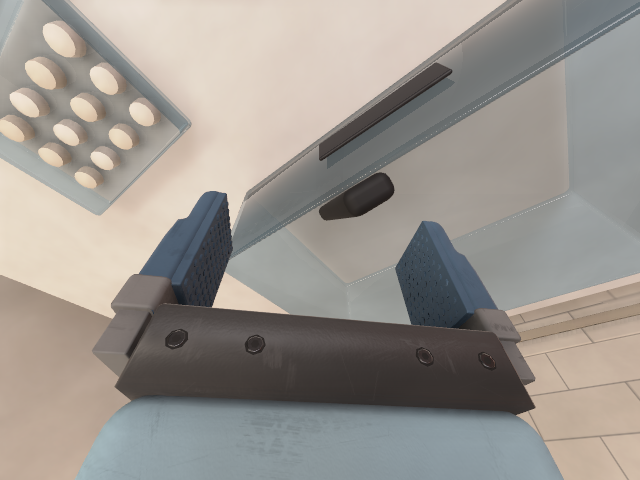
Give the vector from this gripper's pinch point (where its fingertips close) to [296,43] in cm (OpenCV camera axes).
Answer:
(-3.1, -24.6, 18.1)

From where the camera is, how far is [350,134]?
289mm

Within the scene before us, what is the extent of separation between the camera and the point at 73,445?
1019mm

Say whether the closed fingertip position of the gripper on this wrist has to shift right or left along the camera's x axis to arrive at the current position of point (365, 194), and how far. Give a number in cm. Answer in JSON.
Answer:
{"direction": "right", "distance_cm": 4.0}

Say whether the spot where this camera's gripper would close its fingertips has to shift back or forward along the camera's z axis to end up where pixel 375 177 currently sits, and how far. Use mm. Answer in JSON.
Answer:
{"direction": "forward", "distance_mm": 95}

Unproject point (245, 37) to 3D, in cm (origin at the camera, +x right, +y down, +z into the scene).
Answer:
(-9.3, -25.3, 30.8)

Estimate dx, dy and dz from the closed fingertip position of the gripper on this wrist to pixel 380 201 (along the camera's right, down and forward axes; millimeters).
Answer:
(55, -33, 97)

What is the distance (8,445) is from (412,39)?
5.574ft

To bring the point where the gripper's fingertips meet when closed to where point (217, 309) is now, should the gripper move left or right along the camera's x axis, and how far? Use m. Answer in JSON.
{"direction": "left", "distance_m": 0.028}

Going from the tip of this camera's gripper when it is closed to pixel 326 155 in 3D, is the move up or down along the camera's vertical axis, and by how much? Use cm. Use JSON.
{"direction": "up", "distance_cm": 10.0}

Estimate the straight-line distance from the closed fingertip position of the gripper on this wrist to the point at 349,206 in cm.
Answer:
10.3

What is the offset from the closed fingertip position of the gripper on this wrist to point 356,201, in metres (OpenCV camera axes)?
(0.032, -0.032, 0.092)

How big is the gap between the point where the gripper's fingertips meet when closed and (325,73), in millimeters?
301

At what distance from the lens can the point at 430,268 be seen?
0.11 metres

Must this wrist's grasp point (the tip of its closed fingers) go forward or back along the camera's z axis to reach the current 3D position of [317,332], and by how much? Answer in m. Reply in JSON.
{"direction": "back", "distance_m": 0.068}

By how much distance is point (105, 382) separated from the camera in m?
1.18

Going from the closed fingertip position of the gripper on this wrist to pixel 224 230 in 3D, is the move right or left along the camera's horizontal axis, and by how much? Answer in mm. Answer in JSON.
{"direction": "left", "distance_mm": 45}

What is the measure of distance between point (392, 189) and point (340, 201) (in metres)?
0.05

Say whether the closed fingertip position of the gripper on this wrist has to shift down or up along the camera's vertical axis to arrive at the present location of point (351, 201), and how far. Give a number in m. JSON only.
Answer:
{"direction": "up", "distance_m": 0.032}

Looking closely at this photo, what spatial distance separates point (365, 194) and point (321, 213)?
0.20 meters
